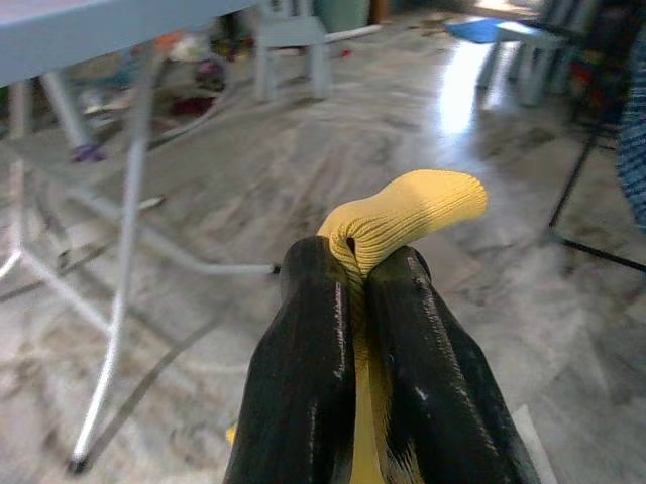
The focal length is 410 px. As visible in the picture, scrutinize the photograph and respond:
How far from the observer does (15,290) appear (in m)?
0.988

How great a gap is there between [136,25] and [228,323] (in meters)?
0.673

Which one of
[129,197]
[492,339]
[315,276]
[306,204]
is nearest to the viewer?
[315,276]

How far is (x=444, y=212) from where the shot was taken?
83 mm

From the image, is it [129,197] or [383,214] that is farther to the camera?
[129,197]

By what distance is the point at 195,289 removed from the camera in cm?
100.5

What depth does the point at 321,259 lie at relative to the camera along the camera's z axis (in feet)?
0.252

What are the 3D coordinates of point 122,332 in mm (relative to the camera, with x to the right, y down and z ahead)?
(-383, 170, 763)

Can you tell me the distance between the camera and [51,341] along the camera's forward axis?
90.0 centimetres

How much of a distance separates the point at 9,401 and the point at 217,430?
0.426 m

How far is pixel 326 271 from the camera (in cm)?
7.4

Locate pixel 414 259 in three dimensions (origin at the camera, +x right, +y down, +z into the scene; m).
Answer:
(0.018, 0.004, 0.081)

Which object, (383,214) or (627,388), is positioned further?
(627,388)

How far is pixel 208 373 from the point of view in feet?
2.820

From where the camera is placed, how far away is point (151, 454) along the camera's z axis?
0.754m

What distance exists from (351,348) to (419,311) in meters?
0.013

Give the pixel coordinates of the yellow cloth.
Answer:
(419,207)

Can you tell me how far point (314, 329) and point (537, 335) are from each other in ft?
3.380
